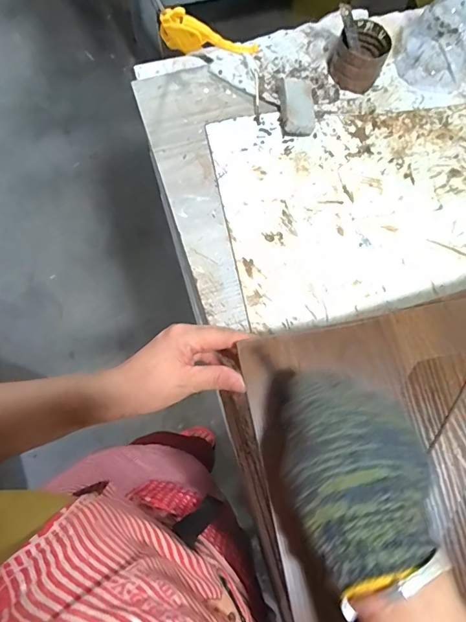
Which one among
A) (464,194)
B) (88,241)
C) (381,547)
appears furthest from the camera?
(88,241)

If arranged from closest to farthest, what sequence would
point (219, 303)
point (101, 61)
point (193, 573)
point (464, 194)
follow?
point (193, 573), point (219, 303), point (464, 194), point (101, 61)

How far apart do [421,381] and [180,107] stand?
0.437 m

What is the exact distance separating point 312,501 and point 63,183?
5.194 feet

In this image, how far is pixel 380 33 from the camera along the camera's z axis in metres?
0.518

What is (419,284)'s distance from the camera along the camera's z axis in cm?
47.2

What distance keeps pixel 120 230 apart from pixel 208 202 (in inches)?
41.83

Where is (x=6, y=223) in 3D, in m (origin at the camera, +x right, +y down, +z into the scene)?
(-0.833, -0.320, 1.519)

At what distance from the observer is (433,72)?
22.00 inches

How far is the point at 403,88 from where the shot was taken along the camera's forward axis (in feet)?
1.816

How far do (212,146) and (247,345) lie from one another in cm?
30.1

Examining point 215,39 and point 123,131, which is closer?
point 215,39

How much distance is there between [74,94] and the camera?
5.798 ft

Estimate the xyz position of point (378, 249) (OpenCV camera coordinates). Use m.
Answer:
(0.170, -0.072, 0.485)

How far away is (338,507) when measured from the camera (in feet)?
0.736

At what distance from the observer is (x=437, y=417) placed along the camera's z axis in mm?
325

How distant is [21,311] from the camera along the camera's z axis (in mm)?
1478

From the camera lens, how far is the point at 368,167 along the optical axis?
0.517 meters

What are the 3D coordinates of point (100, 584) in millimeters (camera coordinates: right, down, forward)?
(-63, 130, 197)

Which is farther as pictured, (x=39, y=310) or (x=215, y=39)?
(x=39, y=310)

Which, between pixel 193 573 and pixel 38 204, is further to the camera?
pixel 38 204

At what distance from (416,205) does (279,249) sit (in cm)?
18.1

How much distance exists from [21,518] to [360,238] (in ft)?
1.393
